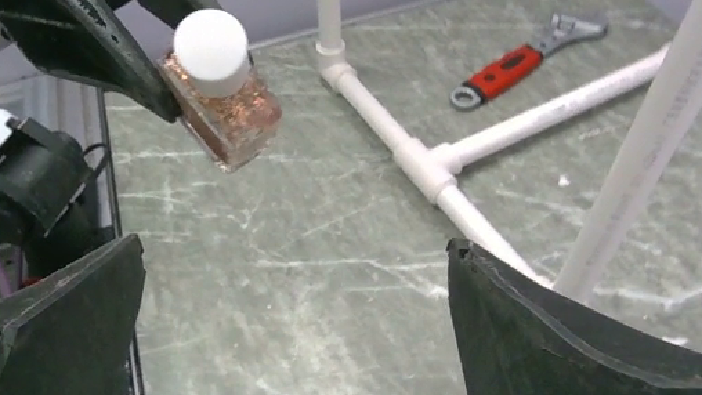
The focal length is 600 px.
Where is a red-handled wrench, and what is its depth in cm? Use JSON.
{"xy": [572, 31], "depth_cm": 73.1}
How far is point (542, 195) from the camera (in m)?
0.590
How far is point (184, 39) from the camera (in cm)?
12.8
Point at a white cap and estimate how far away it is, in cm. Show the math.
Location: (210, 42)
Edges: (182, 68), (246, 36)
Size in the image = √((246 − 182)² + (68 − 36)²) = 72 px
Actual size ≈ 1.5 cm
Distance = focal length × actual size / size in the image = 600 × 1.5 / 72 = 12.5 cm
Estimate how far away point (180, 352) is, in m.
0.511
